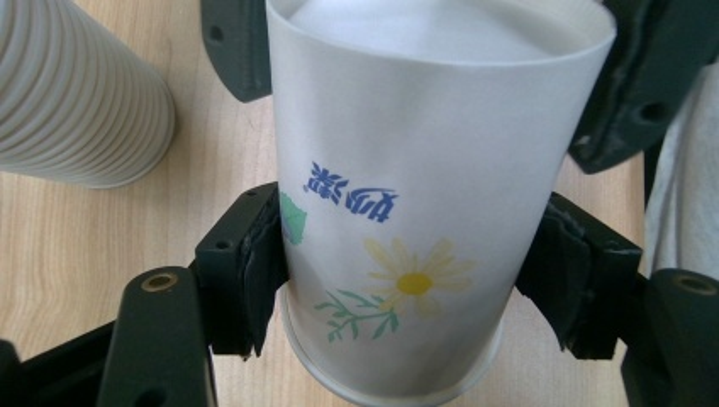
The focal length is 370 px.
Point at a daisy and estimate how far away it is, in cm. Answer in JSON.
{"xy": [416, 278], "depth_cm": 5.8}
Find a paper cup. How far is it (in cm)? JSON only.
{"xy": [433, 90], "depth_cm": 4.1}
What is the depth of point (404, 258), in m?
0.056
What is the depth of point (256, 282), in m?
0.067
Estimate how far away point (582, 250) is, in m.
0.061
